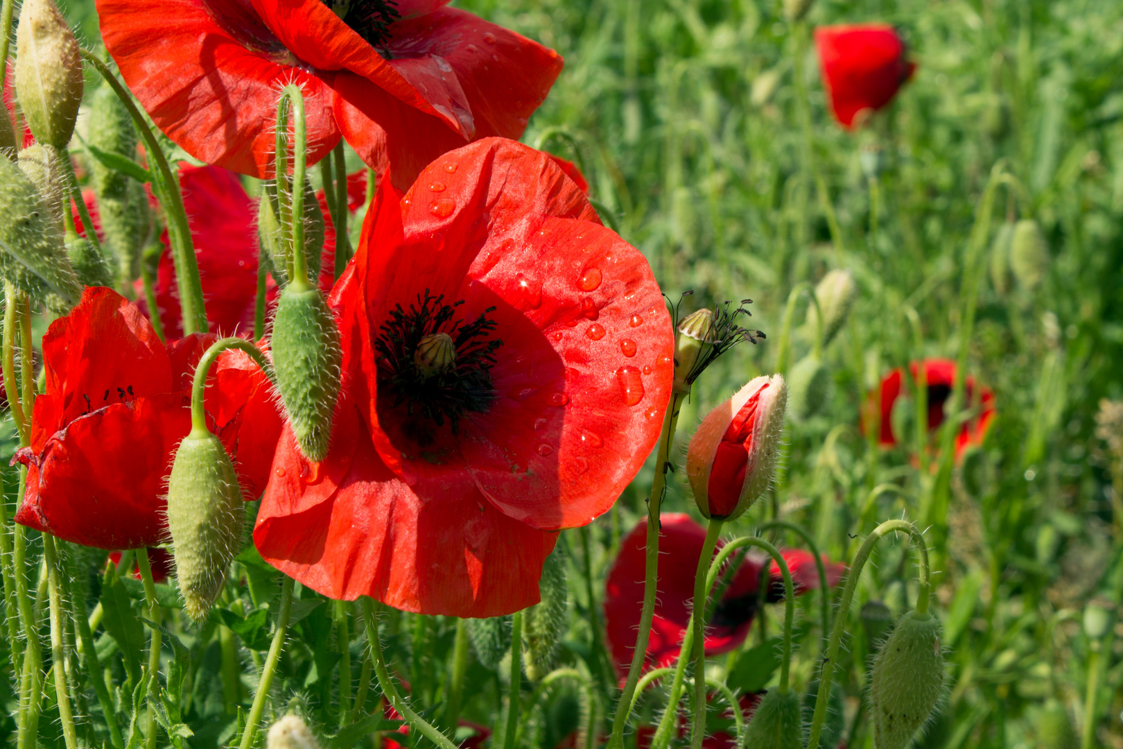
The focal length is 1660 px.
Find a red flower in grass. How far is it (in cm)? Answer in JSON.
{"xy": [483, 398], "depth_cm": 22.3}
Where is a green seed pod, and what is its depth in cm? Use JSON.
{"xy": [204, 519], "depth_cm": 18.9}
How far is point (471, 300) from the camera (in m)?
0.220
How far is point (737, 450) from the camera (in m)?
0.211
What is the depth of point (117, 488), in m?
0.201
